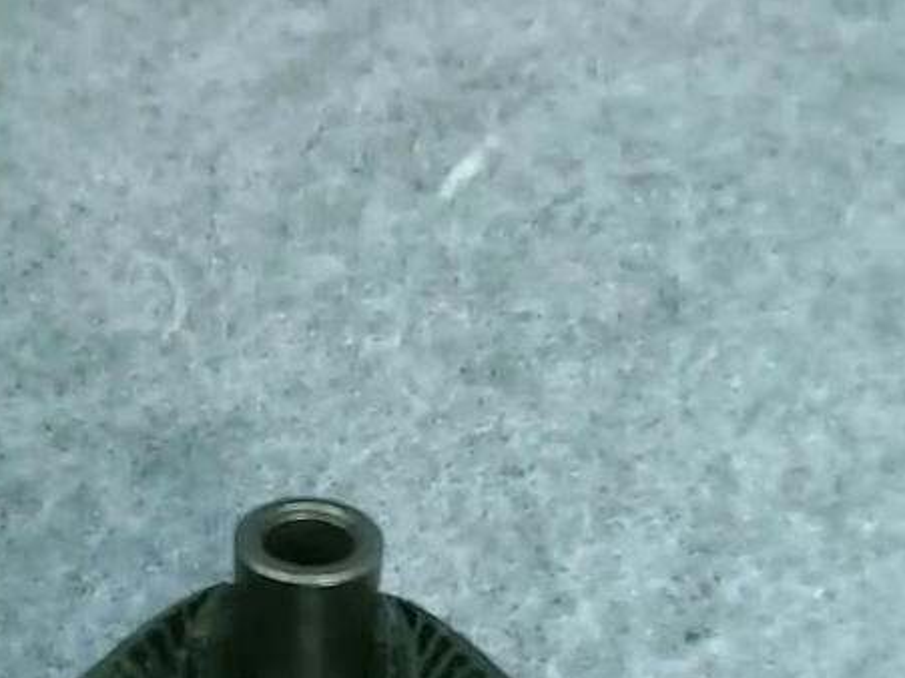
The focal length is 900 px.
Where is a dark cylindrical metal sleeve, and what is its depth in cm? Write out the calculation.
Pixel: (310, 554)
Edge pixels: (236, 638), (372, 648)
Apparent size = √((372 − 236)² + (648 − 638)²) = 136 px
Actual size ≈ 1.7 cm
Distance from the camera = focal length × actual size / apparent size = 900 × 1.7 / 136 = 11.2 cm
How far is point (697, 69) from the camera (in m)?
0.153
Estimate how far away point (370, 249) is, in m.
0.156
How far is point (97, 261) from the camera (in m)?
0.160
